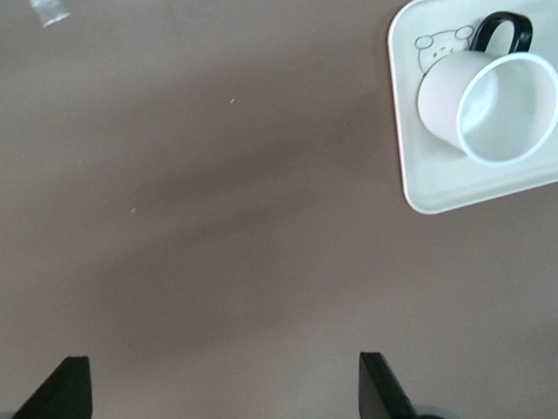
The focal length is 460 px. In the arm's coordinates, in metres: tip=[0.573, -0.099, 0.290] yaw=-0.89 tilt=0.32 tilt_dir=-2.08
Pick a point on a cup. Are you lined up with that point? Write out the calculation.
Cup: pixel (493, 105)
Spot straight below the gripper: (206, 142)
Error right in the image ≈ 0.293 m
Error up in the image ≈ 0.024 m
Image right, in the arm's axes = (cos(yaw), sin(yaw)) = (cos(-0.89), sin(-0.89)) = (0.629, -0.777)
Image up, in the arm's axes = (-sin(yaw), cos(yaw)) = (0.777, 0.629)
Move = error right × image right + error up × image up = 0.293 × (0.629, -0.777) + 0.024 × (0.777, 0.629) = (0.203, -0.213) m
Target = tip + move = (0.573, -0.099) + (0.203, -0.213) = (0.776, -0.312) m
Distance to move = √(0.203² + (-0.213)²) = 0.294 m
Lined up (within 0.02 m)? 0.294 ≥ 0.02, so no
